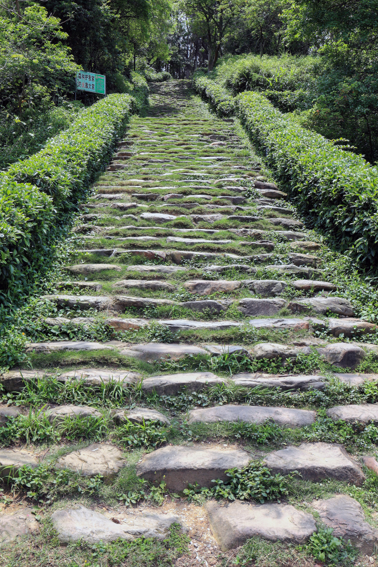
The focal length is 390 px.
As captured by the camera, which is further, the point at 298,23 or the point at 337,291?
the point at 298,23

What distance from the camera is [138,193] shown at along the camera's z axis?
6.74 m

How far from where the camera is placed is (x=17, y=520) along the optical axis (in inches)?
81.8

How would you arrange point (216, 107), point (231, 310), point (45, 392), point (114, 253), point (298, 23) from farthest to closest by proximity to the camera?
1. point (216, 107)
2. point (298, 23)
3. point (114, 253)
4. point (231, 310)
5. point (45, 392)

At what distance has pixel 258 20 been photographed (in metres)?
18.2

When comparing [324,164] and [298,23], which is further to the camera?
[298,23]

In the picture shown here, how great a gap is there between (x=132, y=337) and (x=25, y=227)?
1.75 m

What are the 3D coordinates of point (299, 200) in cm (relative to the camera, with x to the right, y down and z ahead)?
(184, -138, 640)

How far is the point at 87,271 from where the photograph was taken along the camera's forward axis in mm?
4553

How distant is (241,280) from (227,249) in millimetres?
738

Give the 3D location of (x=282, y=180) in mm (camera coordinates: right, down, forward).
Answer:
(1718, -1904, 7123)

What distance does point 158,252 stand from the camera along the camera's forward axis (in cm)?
491

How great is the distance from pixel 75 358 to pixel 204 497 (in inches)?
59.6

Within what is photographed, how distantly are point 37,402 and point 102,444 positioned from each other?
62 cm

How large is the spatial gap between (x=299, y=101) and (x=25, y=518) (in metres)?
12.0

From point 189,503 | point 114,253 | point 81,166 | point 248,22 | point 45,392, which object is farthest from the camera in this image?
point 248,22

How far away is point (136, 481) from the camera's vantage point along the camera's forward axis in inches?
93.8

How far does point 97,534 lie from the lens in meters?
2.03

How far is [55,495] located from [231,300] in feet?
8.17

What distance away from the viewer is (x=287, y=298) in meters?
4.20

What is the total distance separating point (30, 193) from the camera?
4599 mm

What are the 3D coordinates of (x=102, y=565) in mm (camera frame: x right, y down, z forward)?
(-425, 1390, 1905)

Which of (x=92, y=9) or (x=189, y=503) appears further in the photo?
(x=92, y=9)
